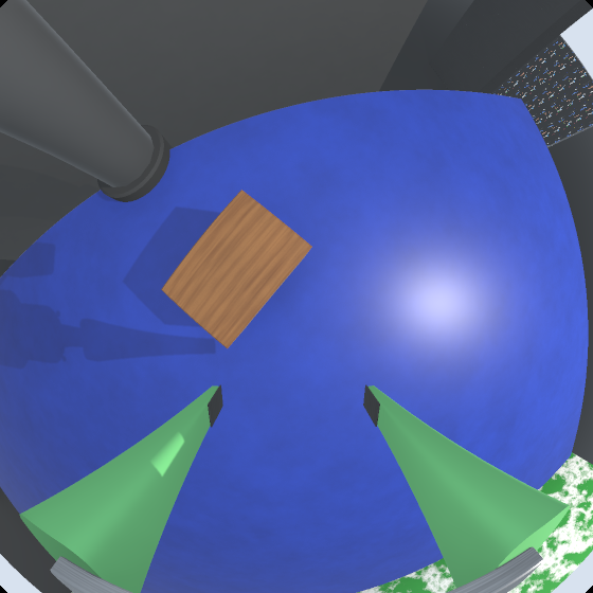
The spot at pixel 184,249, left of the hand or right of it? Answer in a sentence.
The spot at pixel 184,249 lies to the gripper's left.

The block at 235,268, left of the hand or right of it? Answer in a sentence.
The block at 235,268 lies to the gripper's left.

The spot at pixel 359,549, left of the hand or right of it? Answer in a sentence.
The spot at pixel 359,549 lies to the gripper's right.

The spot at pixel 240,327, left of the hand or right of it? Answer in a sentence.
The spot at pixel 240,327 lies to the gripper's left.

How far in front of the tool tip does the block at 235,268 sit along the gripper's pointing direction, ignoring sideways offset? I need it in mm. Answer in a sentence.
Looking down the gripper's axis, the fingertips are behind the block at 235,268 by 36 mm.

